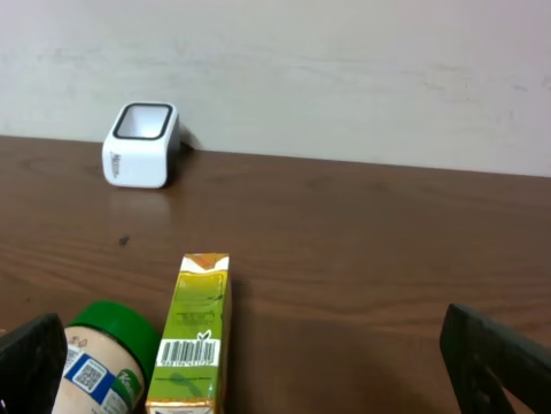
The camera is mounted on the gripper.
estimated depth of the point at <216, 331>: 23.3cm
camera-to-point at <432, 228> distance: 44.9cm
real distance the point at <366, 322> to the point at <216, 331>: 14.6cm
the point at <433, 23> → the point at <486, 148> length: 19.8cm
camera-to-point at <326, 92> distance: 54.8cm
viewer distance to the point at <366, 322>: 32.2cm
the point at <433, 23> camera depth: 49.0cm
